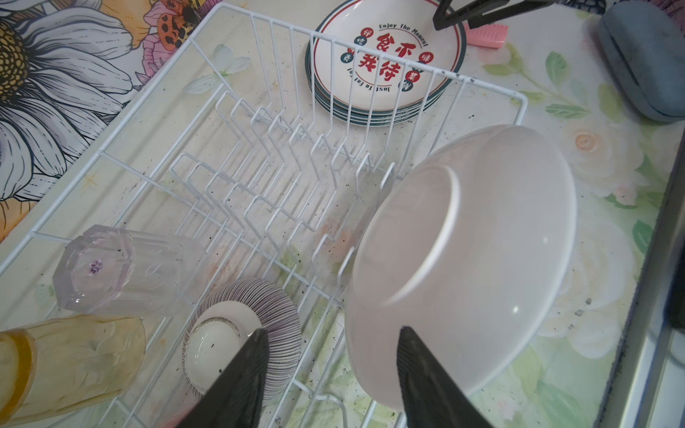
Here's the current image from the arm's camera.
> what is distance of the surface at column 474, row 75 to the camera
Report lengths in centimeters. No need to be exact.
33 cm
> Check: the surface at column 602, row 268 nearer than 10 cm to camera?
nope
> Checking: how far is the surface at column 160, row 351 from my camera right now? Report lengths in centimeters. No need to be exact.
28 cm
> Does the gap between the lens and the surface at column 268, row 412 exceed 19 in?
nope
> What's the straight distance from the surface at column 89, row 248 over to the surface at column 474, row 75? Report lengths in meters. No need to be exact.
0.47 m
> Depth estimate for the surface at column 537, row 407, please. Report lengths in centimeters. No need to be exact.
22 cm
